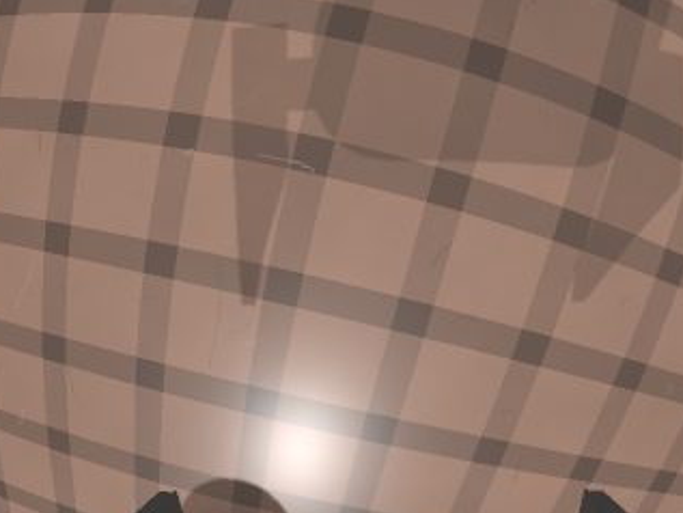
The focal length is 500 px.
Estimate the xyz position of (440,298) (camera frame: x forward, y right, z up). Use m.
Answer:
(0.126, 0.025, -0.011)

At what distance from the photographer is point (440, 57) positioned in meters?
0.12

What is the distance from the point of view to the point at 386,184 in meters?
0.12

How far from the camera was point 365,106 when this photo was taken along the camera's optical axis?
0.12m

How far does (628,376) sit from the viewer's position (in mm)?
127

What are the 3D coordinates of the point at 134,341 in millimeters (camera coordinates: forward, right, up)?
(134, -60, -22)

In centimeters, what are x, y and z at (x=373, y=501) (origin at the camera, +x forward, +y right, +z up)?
(13.9, 0.9, -7.4)

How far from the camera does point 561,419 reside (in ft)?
0.43

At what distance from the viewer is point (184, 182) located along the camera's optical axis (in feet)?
0.41

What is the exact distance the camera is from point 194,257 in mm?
128

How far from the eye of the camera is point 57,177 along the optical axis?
126 millimetres

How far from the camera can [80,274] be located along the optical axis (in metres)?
0.13
